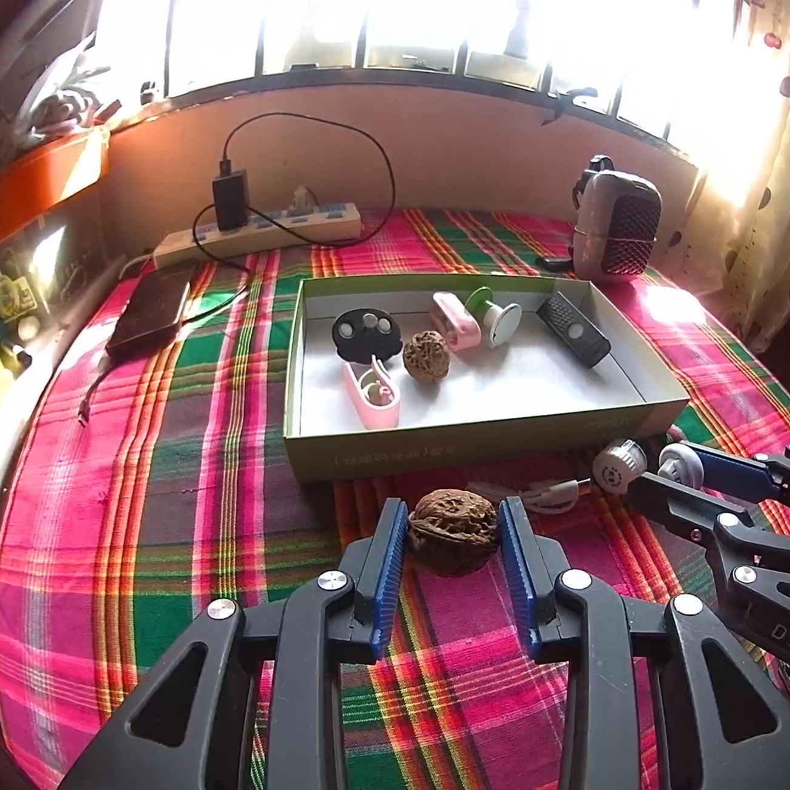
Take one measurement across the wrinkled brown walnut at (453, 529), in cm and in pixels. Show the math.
Physical span ≈ 2.8 cm
Edges: (453, 488), (453, 577)
Span in the image = 577 - 488 = 89 px
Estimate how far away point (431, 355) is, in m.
0.217
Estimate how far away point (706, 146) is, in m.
0.491
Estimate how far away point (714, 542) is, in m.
0.098
